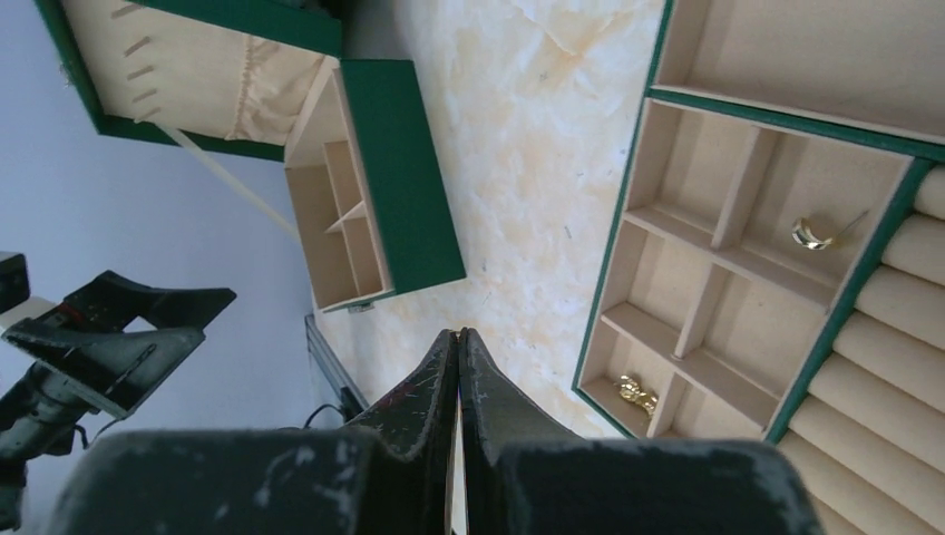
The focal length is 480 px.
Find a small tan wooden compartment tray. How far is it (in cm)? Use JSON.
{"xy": [720, 294], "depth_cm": 19.0}
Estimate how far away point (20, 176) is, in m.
0.599
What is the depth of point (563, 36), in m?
0.236
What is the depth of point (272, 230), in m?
0.802
